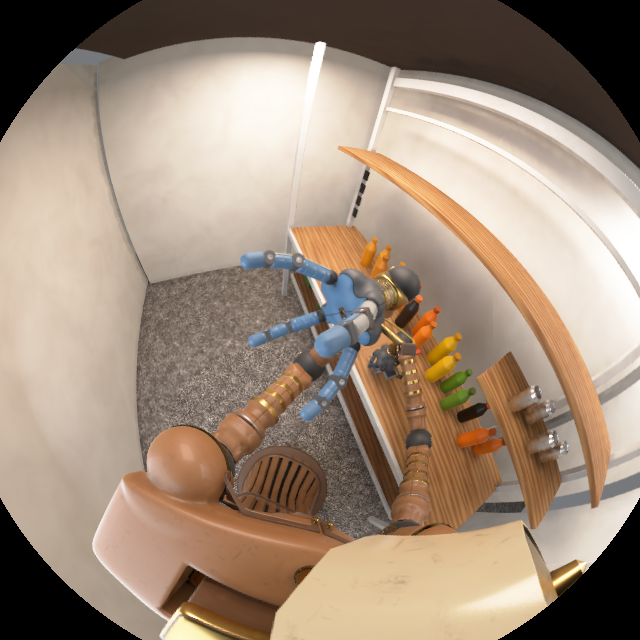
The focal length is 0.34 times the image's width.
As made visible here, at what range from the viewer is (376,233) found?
2.049 meters

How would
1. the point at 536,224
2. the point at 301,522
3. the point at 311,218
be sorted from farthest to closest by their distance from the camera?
the point at 311,218 → the point at 536,224 → the point at 301,522

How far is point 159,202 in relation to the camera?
149.9 centimetres

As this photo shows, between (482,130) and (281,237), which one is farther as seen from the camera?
(281,237)

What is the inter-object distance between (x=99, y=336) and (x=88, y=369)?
31.2 cm

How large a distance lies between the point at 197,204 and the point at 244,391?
181.8 cm

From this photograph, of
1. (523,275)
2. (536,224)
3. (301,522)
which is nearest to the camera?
(301,522)

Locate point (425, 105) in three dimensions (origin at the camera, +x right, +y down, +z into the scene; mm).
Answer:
(802, -1631, 963)

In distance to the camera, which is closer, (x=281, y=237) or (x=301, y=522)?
(x=301, y=522)

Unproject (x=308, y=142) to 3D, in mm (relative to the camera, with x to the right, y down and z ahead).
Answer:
(-108, -1663, 1598)

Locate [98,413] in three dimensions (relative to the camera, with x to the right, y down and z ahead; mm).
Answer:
(-1477, 623, 837)

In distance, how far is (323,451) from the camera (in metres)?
1.551

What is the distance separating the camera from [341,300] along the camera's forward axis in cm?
32.6

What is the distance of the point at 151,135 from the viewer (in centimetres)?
96.3

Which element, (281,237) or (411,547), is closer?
(411,547)

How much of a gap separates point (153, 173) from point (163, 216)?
0.478 meters

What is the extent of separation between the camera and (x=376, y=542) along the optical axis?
9.7 centimetres

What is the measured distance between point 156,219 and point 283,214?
1.375 meters

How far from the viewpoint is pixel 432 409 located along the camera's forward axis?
39.78 inches

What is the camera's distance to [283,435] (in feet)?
5.175

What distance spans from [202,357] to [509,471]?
2.733m

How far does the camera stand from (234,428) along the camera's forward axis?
1.386ft

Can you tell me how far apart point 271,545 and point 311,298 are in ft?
6.064
